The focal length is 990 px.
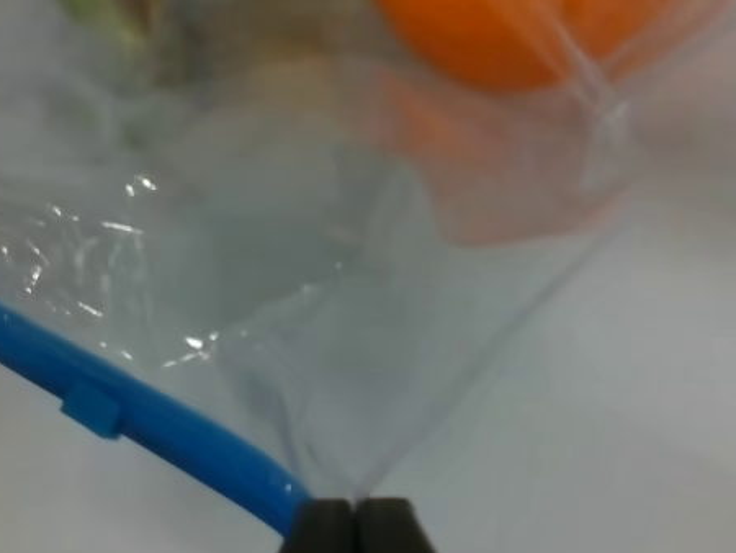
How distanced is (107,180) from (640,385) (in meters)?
0.160

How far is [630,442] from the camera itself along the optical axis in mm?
223

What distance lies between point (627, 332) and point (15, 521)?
173mm

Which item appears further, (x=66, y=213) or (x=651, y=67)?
(x=66, y=213)

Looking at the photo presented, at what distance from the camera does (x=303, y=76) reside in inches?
10.84

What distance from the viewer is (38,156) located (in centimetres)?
30.2

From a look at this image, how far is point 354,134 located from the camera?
0.266m

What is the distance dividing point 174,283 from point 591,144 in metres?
0.116

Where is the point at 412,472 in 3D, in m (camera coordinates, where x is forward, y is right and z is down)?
(0.238, 0.011, 0.047)

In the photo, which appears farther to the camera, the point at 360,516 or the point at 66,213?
the point at 66,213

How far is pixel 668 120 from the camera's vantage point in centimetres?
23.9

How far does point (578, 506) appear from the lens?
0.223 metres

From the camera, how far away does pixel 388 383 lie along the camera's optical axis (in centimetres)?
24.7

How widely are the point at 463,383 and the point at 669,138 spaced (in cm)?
7.4

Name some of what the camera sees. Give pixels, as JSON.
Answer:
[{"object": "small blue slider", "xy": [94, 408]}, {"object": "blue zipper strip", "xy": [41, 355]}]

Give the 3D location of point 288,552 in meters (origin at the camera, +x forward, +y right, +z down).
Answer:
(0.101, -0.008, 0.028)

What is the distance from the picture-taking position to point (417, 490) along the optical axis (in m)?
0.236

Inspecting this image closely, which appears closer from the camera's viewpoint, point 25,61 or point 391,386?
point 391,386
